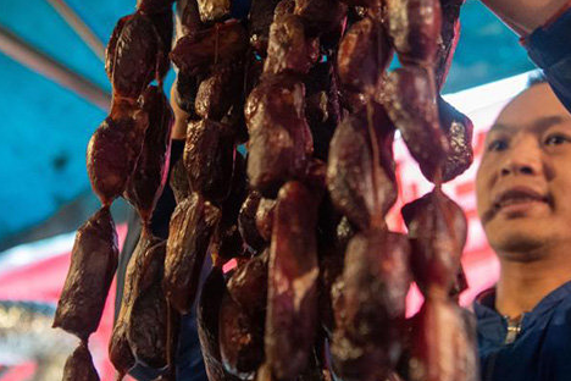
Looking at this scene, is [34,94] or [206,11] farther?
[34,94]

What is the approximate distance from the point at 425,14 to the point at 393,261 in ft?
0.55

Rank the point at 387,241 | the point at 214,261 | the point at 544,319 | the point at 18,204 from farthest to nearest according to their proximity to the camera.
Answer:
1. the point at 18,204
2. the point at 544,319
3. the point at 214,261
4. the point at 387,241

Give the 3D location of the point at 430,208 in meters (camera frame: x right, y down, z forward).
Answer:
(0.10, 0.01, 0.48)

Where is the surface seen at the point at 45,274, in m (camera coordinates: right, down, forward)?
(-0.86, 0.30, 2.69)

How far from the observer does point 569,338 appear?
42.3 inches

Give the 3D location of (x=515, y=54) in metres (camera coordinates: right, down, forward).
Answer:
(0.63, -0.37, 1.89)

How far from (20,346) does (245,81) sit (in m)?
1.99

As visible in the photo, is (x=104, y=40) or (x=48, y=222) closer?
(x=104, y=40)

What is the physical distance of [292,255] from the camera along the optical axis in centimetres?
48

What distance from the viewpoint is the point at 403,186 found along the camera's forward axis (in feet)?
6.63

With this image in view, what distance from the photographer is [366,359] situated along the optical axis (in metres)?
0.43

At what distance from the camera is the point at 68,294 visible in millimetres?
649

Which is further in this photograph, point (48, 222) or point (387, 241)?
point (48, 222)

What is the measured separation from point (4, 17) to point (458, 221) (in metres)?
1.92

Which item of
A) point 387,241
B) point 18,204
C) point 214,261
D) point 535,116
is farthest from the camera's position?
point 18,204

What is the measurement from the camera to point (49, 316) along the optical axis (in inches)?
95.9

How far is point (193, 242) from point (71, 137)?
6.27ft

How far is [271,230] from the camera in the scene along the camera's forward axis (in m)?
0.53

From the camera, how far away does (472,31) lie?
1830 millimetres

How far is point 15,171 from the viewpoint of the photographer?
2498 millimetres

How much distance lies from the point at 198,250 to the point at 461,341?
0.80 ft

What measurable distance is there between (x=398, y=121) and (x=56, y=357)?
223 cm
